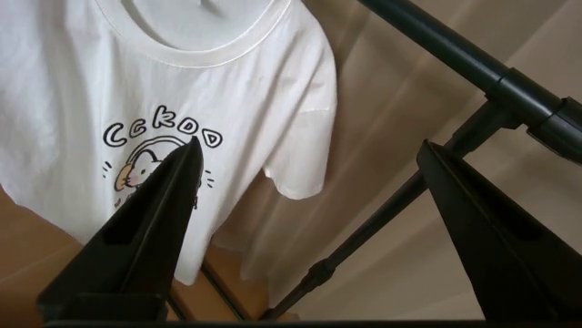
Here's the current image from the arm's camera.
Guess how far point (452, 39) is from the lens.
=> 20.4 cm from the camera.
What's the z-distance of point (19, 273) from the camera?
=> About 97.9 cm.
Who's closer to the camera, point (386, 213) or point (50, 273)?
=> That would be point (386, 213).
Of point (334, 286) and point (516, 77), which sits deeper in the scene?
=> Point (334, 286) is the farther one.
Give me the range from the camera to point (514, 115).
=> Its depth is about 19.9 cm.
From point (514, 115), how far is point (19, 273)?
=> I get 138.0 cm.
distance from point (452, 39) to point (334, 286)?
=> Around 87.2 cm, point to point.
